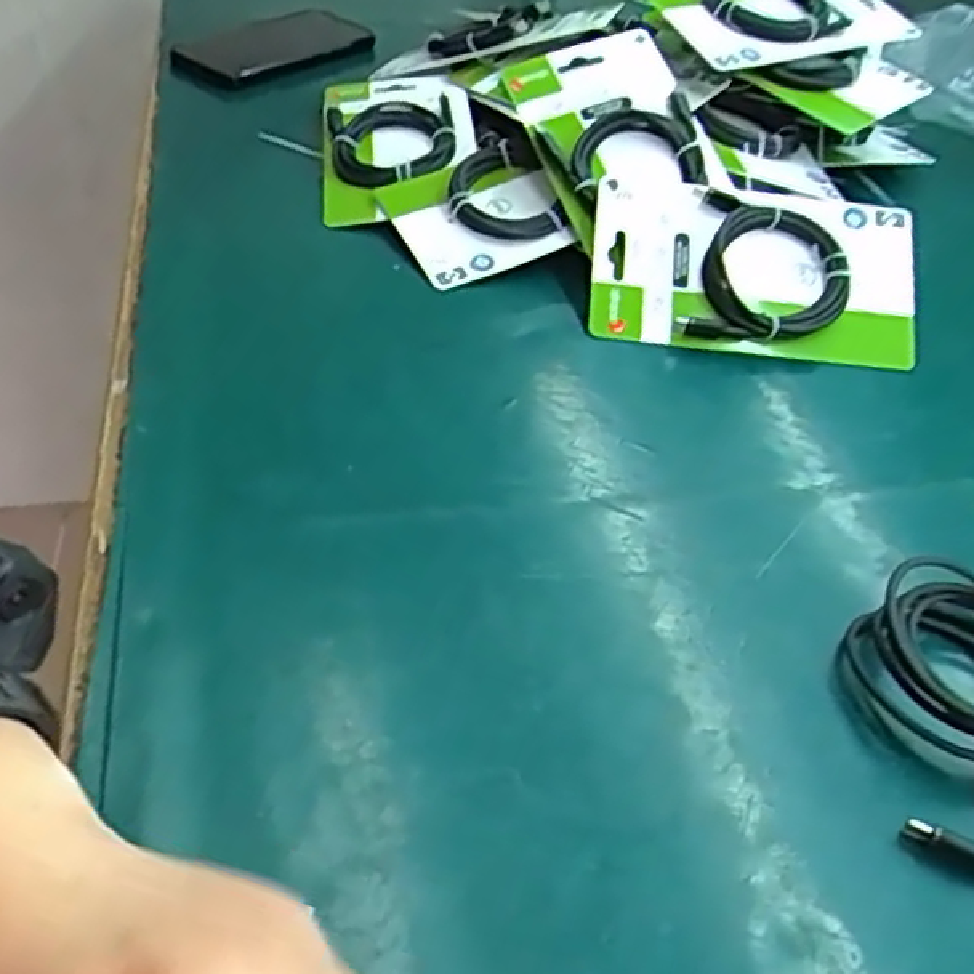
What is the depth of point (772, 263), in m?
0.533
